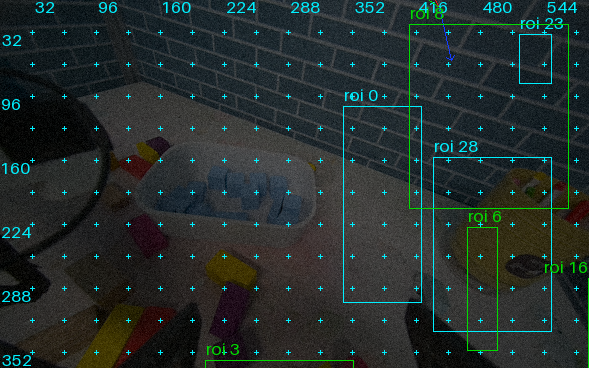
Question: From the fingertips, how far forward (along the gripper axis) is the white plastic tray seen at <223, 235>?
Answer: Approx. 7.0 inches.

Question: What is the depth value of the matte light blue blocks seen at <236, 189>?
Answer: Approx. 14.7 inches.

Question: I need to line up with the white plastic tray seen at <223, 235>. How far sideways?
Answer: Left 4.3 inches.

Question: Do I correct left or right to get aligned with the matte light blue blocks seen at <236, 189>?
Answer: Left.

